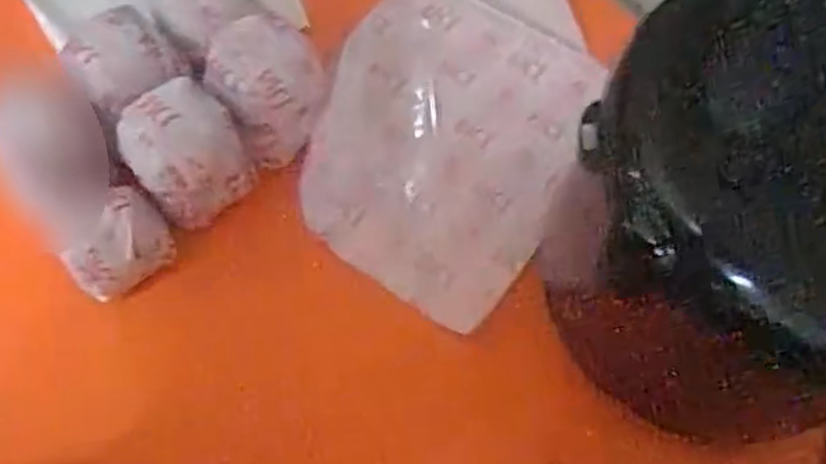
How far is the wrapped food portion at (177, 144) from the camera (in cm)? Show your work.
Opposite edges: (143, 93), (232, 206)
Physical size: about 11.4 cm
Size in pixels = sqrt((232 - 143)^2 + (206 - 93)^2) = 144 px
Focal length: about 790 px
Distance = focal length * physical size / size in pixels = 790 * 11.4 / 144 = 62.5 cm
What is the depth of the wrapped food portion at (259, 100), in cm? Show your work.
Opposite edges: (220, 29), (303, 152)
Physical size: about 12.0 cm
Size in pixels = sqrt((303 - 220)^2 + (152 - 29)^2) = 148 px
Distance = focal length * physical size / size in pixels = 790 * 12.0 / 148 = 64.1 cm
